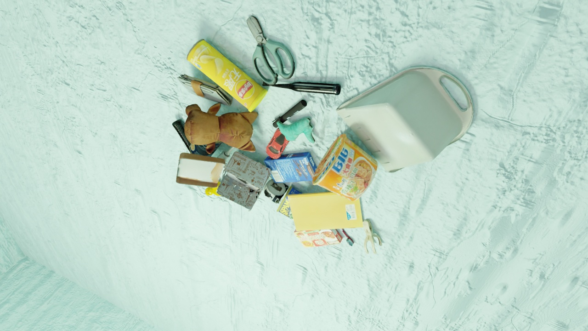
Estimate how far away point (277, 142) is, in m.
1.17
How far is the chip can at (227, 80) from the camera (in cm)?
108.6
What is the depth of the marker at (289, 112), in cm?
110.9
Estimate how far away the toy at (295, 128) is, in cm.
111.5
